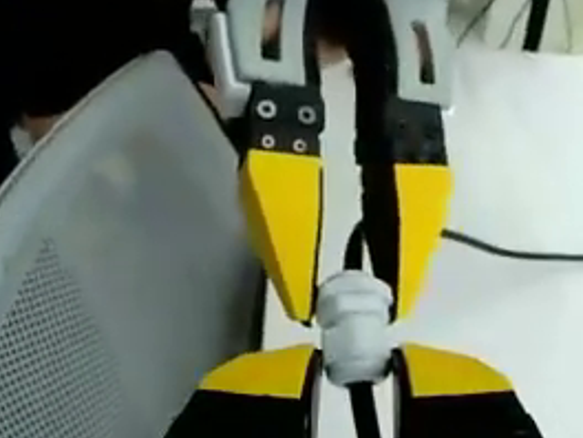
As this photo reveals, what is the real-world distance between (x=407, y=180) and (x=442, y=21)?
6.6 cm

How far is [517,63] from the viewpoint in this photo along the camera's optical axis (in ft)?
1.840

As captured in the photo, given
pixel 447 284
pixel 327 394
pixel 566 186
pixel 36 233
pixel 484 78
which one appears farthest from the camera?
pixel 484 78

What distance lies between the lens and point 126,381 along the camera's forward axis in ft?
0.883

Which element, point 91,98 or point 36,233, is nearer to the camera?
point 36,233

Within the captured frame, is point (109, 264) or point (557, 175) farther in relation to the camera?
point (557, 175)

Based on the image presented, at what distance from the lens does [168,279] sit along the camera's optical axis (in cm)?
31.3

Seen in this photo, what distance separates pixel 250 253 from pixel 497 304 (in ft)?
0.654

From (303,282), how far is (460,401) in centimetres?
5.6

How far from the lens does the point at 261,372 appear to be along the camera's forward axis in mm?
97

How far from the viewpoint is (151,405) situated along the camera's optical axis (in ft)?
0.917

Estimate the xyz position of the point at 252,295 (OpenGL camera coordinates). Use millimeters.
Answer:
(-31, -61, -368)

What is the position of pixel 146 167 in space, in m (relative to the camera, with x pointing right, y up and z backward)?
(-0.098, 0.032, -0.305)

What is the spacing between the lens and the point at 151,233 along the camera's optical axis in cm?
30.6

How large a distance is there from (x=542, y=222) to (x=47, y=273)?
386mm

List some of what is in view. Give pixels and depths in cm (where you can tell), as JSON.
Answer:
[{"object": "gland", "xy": [356, 326], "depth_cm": 12.2}, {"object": "mesh chair", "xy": [43, 321]}]

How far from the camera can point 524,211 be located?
0.389 meters

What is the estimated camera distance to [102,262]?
0.270 m
